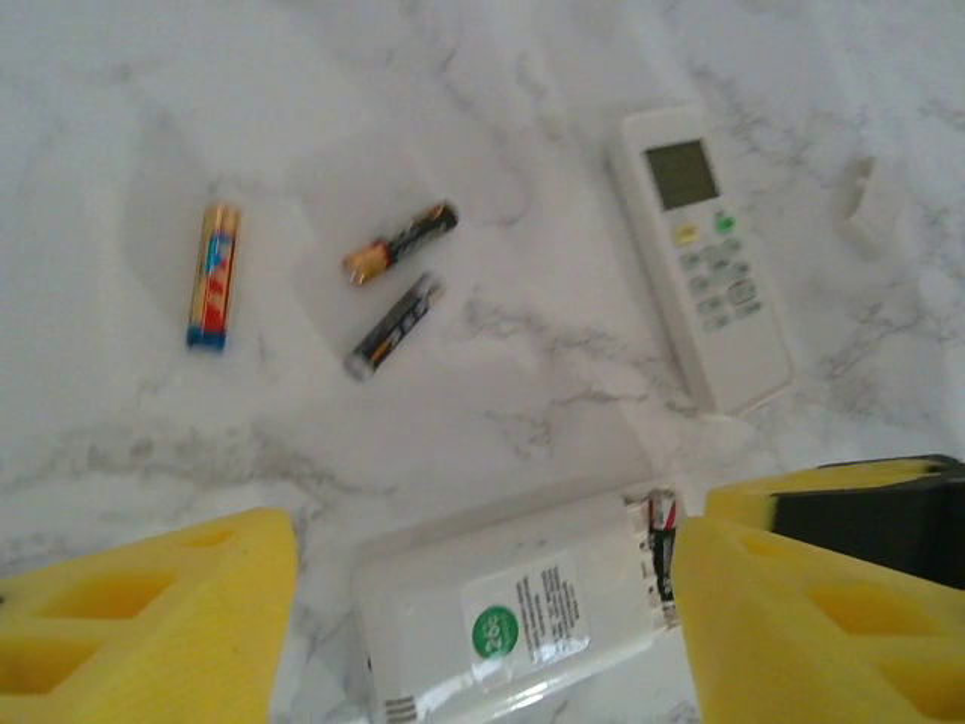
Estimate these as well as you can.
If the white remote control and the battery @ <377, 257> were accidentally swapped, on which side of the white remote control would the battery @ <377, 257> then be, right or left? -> Right.
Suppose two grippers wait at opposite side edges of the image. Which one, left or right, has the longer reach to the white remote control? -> Left.
